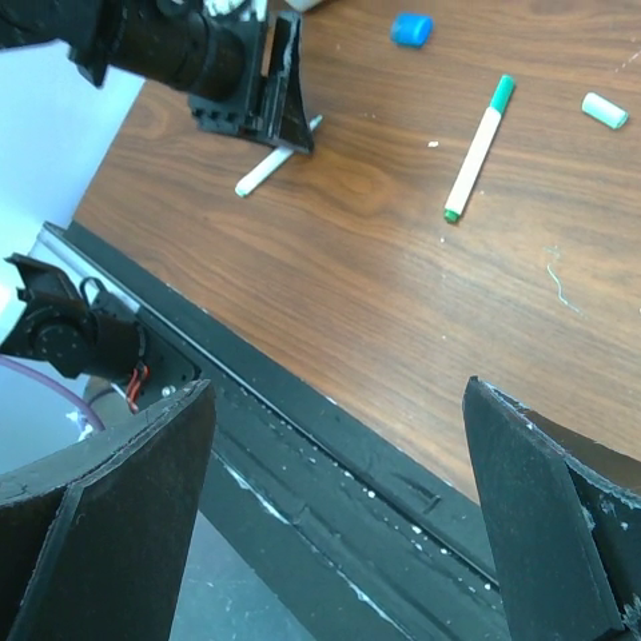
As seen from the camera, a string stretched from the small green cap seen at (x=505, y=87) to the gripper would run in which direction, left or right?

left

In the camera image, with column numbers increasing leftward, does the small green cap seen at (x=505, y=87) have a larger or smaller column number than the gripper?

smaller

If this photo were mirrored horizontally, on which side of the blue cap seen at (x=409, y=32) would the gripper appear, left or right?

right

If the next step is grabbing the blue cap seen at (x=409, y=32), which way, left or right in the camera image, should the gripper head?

right

